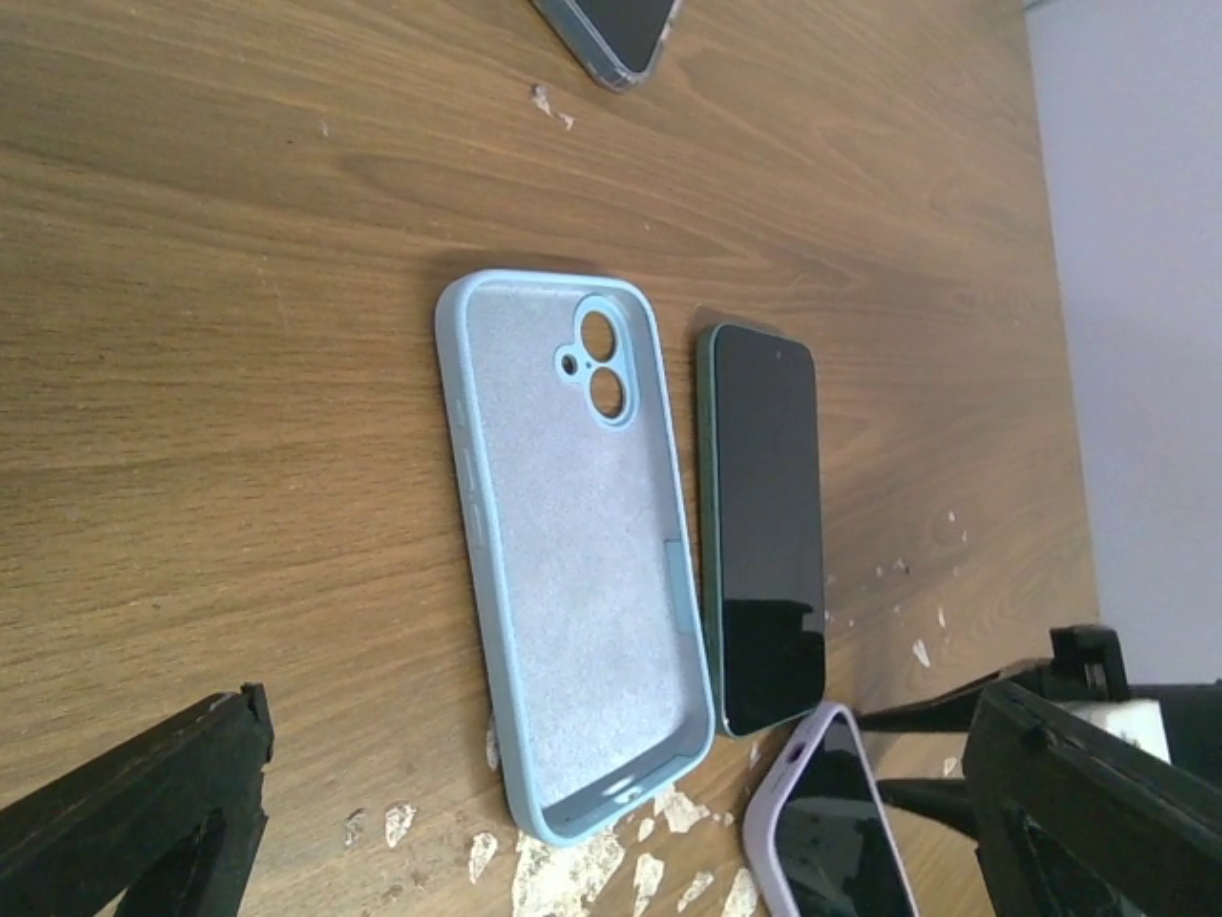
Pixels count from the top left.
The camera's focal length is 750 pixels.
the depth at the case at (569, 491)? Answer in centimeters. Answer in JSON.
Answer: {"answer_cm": 21.3}
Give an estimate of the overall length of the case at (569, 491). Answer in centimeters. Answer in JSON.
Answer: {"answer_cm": 15.0}
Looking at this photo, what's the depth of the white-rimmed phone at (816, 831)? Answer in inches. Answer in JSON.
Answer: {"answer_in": 11.0}
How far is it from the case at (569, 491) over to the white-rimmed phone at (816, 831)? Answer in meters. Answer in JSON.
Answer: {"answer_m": 0.171}
